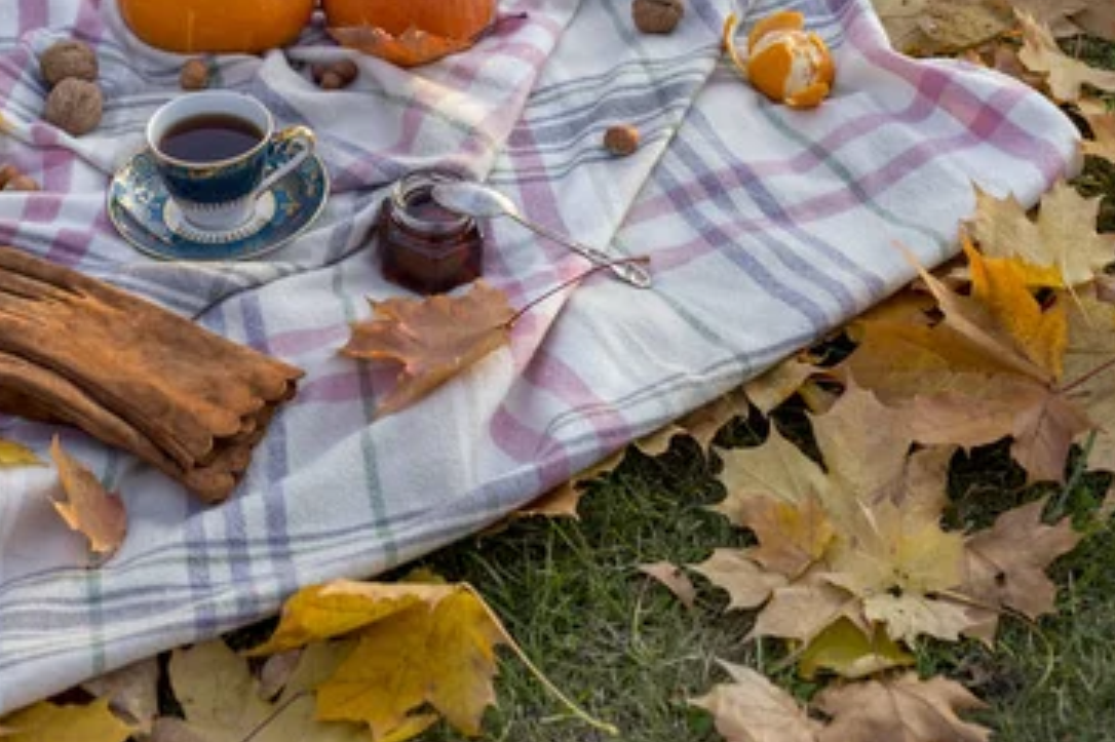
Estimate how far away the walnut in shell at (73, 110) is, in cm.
290.0
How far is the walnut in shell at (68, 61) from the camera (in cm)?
296.5
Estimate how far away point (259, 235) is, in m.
2.73
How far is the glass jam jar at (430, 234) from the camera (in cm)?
260.9
